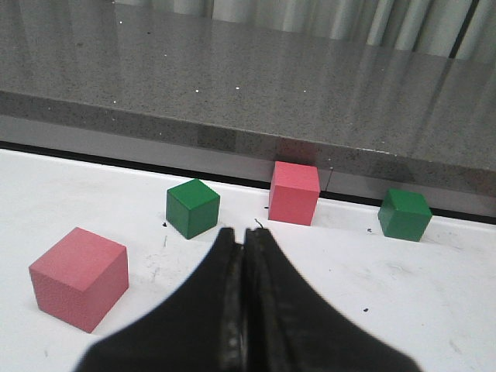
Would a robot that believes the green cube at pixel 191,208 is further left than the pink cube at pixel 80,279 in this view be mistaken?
yes
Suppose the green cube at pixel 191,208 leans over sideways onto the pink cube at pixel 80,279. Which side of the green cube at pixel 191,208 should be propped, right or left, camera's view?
left
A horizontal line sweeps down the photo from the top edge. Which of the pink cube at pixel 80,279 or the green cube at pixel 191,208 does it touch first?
the green cube
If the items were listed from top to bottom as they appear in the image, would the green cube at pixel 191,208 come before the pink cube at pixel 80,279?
yes
